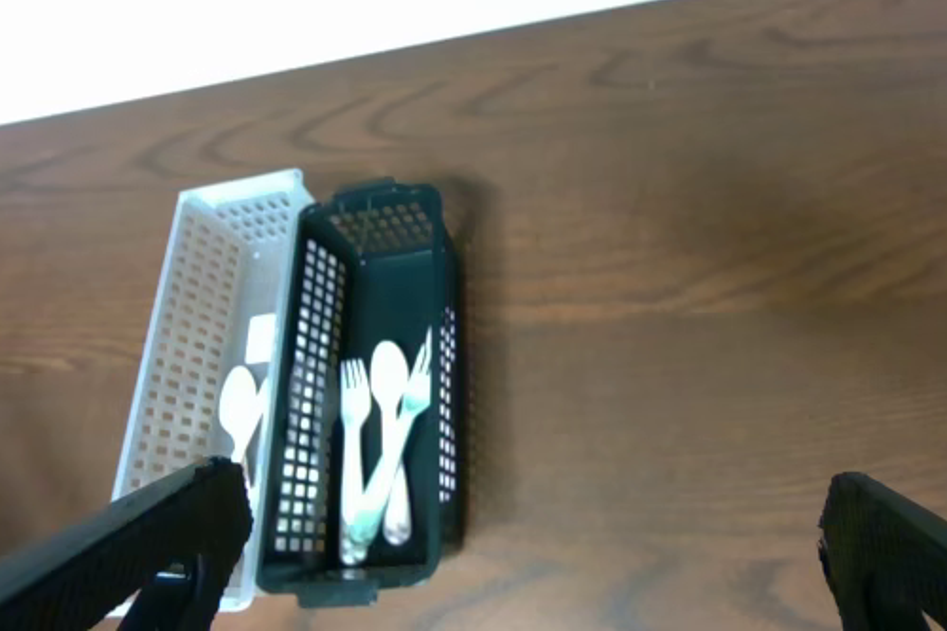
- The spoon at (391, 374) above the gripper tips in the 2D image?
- yes
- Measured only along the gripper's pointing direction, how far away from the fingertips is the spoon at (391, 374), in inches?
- 14.3 inches
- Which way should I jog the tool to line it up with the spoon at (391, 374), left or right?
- left
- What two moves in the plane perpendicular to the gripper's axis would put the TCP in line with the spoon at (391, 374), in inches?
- left: 4.7 inches, down: 8.2 inches
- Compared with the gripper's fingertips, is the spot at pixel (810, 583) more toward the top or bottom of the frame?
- bottom
